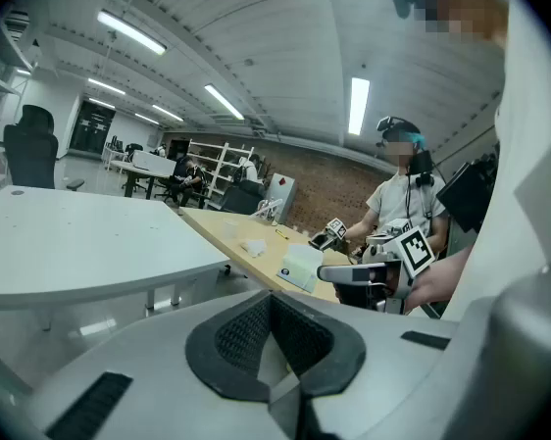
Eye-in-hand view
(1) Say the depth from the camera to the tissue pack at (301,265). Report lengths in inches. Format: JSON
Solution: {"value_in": 18.3}
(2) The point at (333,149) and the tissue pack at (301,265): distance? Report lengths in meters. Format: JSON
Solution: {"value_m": 3.403}
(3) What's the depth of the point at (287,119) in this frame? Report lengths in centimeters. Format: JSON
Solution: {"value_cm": 321.7}
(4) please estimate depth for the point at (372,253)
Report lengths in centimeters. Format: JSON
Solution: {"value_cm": 26.3}
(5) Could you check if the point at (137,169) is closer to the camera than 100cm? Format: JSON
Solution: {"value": false}
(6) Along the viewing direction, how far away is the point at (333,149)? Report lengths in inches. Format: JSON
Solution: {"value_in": 122.0}
